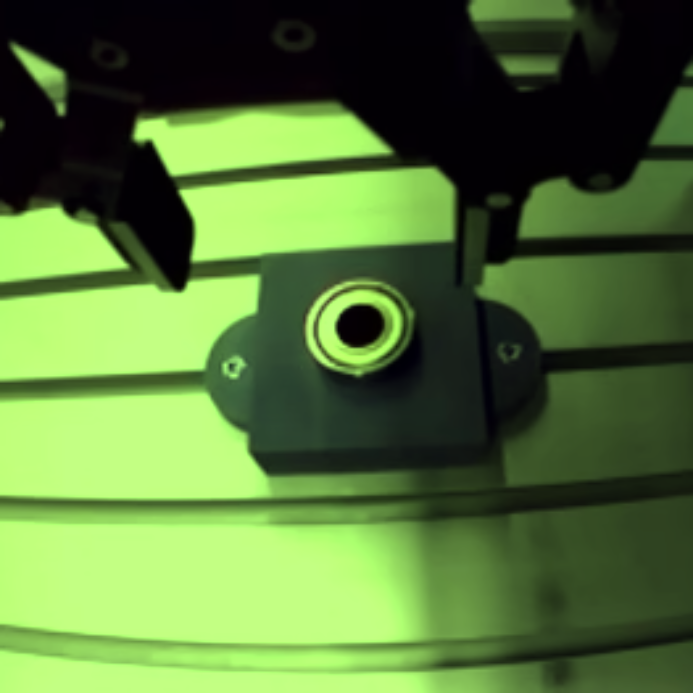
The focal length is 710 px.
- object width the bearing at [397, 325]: 0.03 m.
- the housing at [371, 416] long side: 0.12 m.
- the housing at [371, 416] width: 0.08 m.
